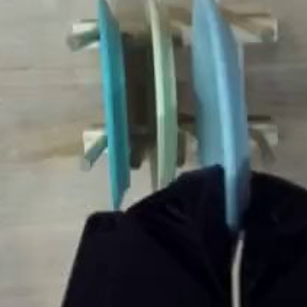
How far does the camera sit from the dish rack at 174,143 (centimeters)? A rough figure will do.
24 cm.
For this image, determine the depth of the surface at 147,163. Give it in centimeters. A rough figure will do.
37 cm.
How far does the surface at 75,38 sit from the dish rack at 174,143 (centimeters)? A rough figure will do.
13 cm.
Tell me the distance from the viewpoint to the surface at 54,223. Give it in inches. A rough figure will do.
15 in.
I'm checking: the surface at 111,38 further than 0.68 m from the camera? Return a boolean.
False
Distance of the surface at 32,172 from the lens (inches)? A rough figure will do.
15 in.
